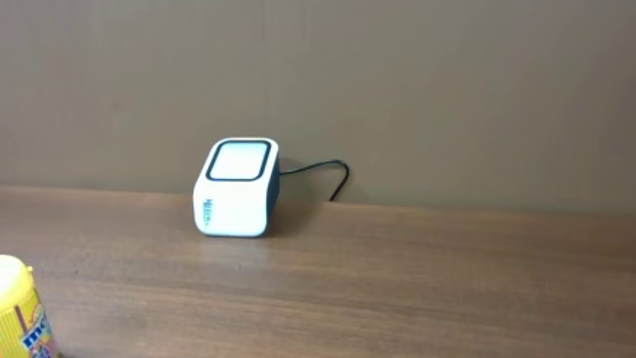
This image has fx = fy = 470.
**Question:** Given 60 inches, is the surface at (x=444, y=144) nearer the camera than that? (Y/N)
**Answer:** Y

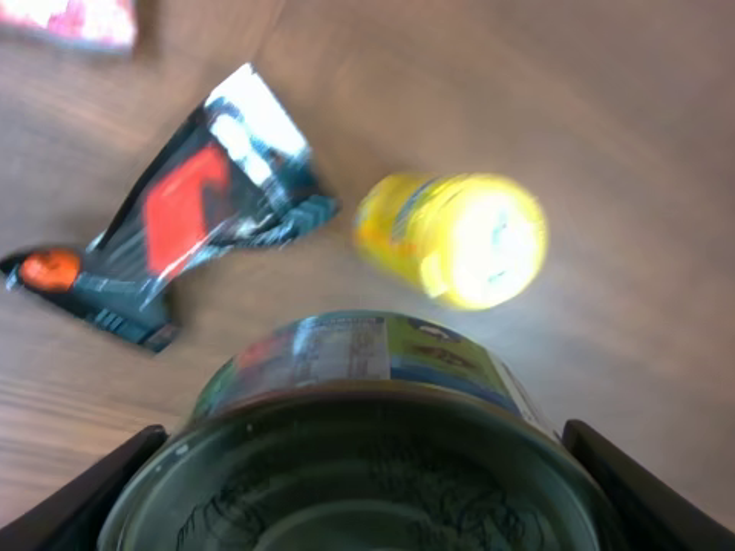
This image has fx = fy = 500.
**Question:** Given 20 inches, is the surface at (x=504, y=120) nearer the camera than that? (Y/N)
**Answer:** Y

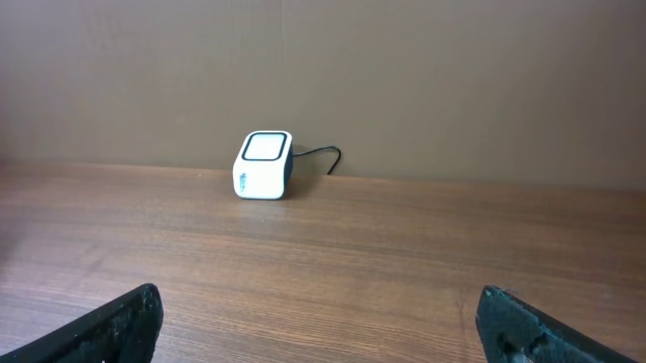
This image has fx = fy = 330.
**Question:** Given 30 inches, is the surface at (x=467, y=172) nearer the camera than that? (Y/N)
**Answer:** Y

